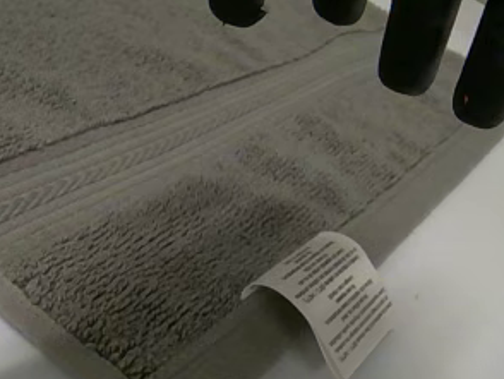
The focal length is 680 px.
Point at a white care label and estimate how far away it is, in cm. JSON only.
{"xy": [328, 280], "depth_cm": 20.2}
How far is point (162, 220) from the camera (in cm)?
22.0
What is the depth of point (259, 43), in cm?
35.1
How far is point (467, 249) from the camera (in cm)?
27.5
